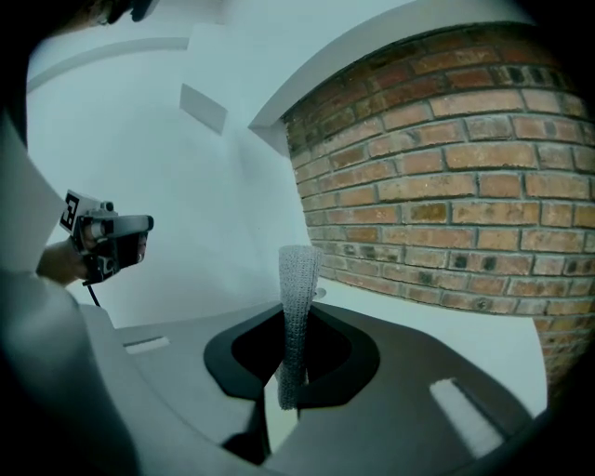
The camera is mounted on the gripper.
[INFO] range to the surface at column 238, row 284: 46.8 cm
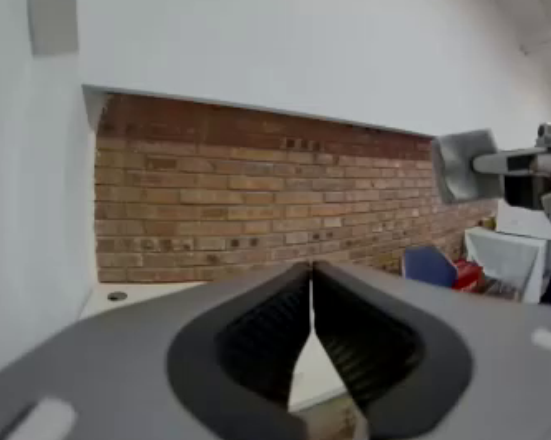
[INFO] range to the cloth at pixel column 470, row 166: 29.0 cm
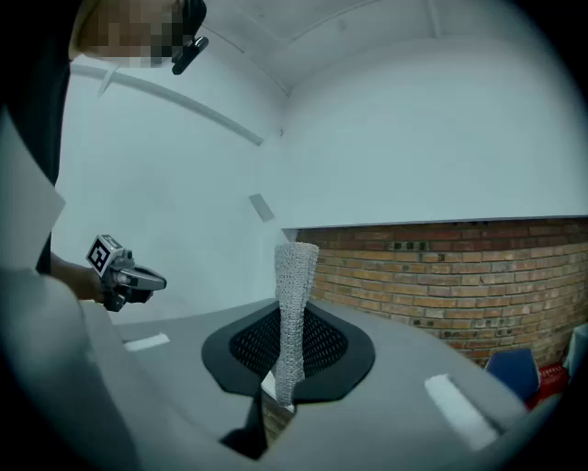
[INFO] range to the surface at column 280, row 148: 113.2 cm
